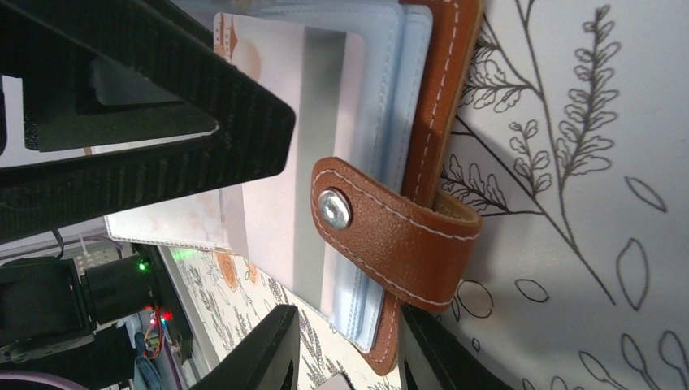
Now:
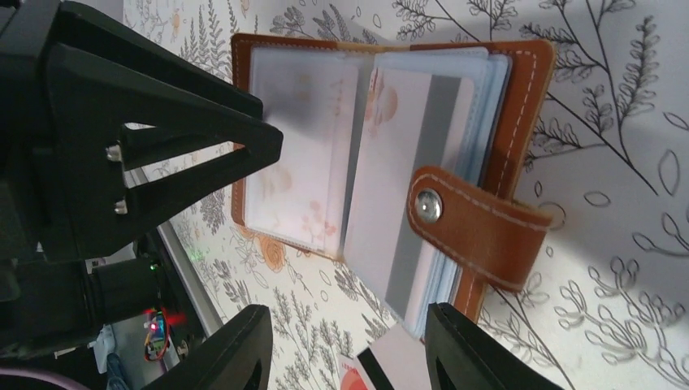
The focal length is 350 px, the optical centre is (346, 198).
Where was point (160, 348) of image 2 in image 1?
[157, 346]
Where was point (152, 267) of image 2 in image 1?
[141, 267]
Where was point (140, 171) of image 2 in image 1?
hidden
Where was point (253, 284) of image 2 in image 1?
[219, 298]
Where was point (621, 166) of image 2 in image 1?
[564, 251]
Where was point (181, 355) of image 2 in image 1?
[175, 354]
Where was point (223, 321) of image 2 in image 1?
[204, 326]
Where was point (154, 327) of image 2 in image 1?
[153, 322]
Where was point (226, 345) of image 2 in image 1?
on the gripper
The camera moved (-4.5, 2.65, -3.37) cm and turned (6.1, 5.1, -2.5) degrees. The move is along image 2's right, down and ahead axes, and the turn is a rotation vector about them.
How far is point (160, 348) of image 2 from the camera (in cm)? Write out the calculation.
Same point in image 1: (157, 346)
Lens distortion: small
Corrected for the turn = (157, 346) rotated by (-6.1, -5.1, 2.5) degrees = (95, 392)
Parallax in x = 95 - 160 = -65 px
Pixels from centre = 95 - 346 = -251 px
Depth = (focal length * move right - pixels from centre * move ahead) / parallax = (350 * (-4.5) - (-251) * (-3.37)) / (-65) = (-1575 - 845.87) / (-65) = -2420.87 / (-65) = 37.2 cm
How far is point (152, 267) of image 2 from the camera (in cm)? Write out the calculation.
Same point in image 1: (141, 267)
Lens distortion: small
Corrected for the turn = (141, 267) rotated by (-6.1, -5.1, 2.5) degrees = (86, 302)
Parallax in x = 86 - 152 = -66 px
Pixels from centre = 86 - 346 = -260 px
Depth = (focal length * move right - pixels from centre * move ahead) / parallax = (350 * (-4.5) - (-260) * (-3.37)) / (-66) = (-1575 - 876.2) / (-66) = -2451.2 / (-66) = 37.1 cm
